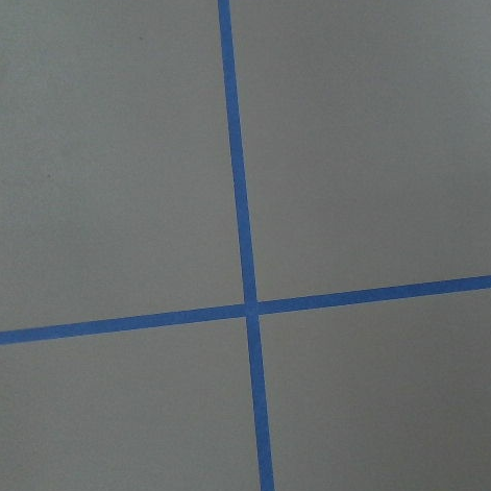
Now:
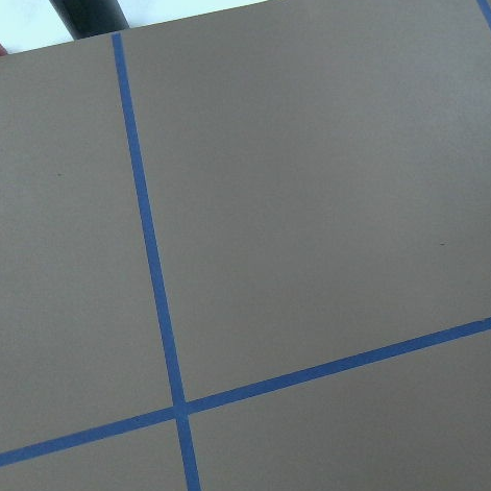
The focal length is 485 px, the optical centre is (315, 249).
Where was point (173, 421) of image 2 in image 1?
[243, 319]
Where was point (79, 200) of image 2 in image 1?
[161, 70]
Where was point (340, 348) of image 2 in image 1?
[427, 271]
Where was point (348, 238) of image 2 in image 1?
[452, 153]
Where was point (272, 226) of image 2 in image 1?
[369, 128]
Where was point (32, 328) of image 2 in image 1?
[103, 202]
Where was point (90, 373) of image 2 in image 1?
[160, 257]
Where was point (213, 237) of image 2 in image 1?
[303, 131]
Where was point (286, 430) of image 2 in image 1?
[359, 346]
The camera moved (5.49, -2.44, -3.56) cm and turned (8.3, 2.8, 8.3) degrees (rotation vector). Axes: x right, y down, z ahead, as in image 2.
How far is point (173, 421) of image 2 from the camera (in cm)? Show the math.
Same point in image 1: (243, 319)
Lens distortion: small
With the camera's turn undone = (243, 319) rotated by (-8.3, -2.8, -8.3) degrees = (232, 405)
Disparity in x = 232 - 173 = 59 px
Pixels from centre = 232 - 315 = -83 px
Depth = (focal length * move right - pixels from centre * move ahead) / disparity = (485 * 5.49 - (-83) * (-3.56)) / 59 = (2662.65 - 295.48) / 59 = 2367.17 / 59 = 40.1 cm
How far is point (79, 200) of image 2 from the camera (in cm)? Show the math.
Same point in image 1: (161, 70)
Lens distortion: small
With the camera's turn undone = (161, 70) rotated by (-8.3, -2.8, -8.3) degrees = (122, 169)
Disparity in x = 122 - 79 = 43 px
Pixels from centre = 122 - 315 = -193 px
Depth = (focal length * move right - pixels from centre * move ahead) / disparity = (485 * 5.49 - (-193) * (-3.56)) / 43 = (2662.65 - 687.08) / 43 = 1975.57 / 43 = 45.9 cm
